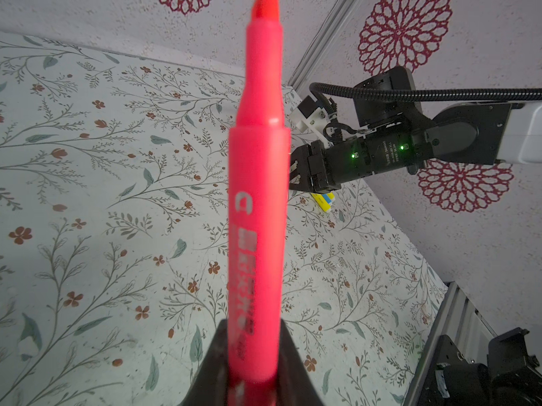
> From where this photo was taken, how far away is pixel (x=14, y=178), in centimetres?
about 22.2 cm
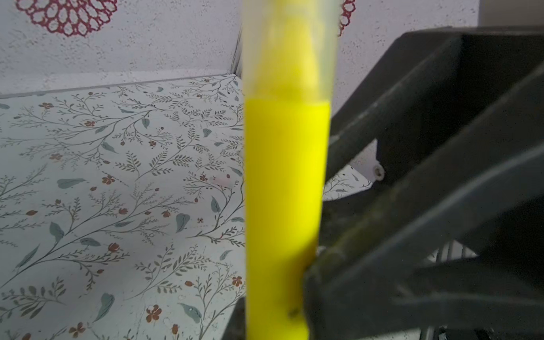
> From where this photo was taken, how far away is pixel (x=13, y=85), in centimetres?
about 47.6 cm
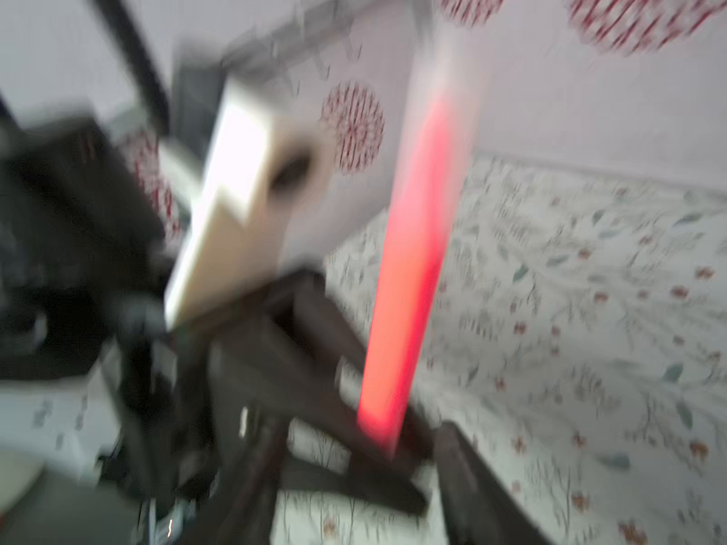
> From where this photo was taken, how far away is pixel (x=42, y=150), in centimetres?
about 11.2 cm
